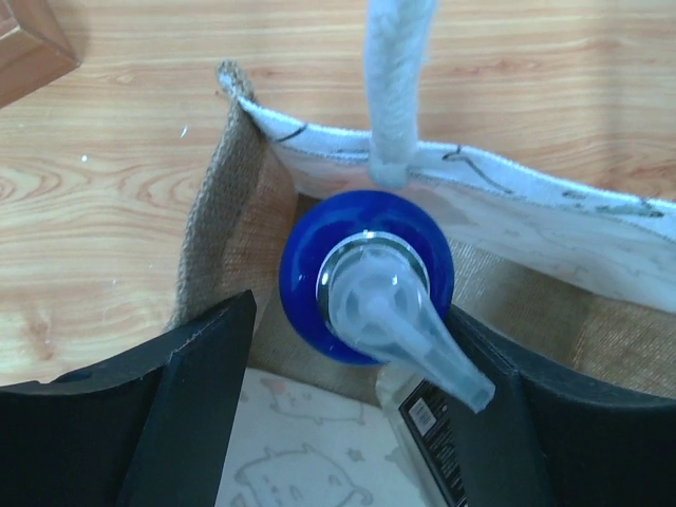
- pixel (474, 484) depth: 0.10 meters
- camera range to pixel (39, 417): 0.05 meters
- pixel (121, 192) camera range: 0.26 meters
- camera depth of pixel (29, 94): 0.25 meters
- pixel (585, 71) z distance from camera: 0.25 meters
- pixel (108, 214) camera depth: 0.26 meters
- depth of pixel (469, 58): 0.25 meters
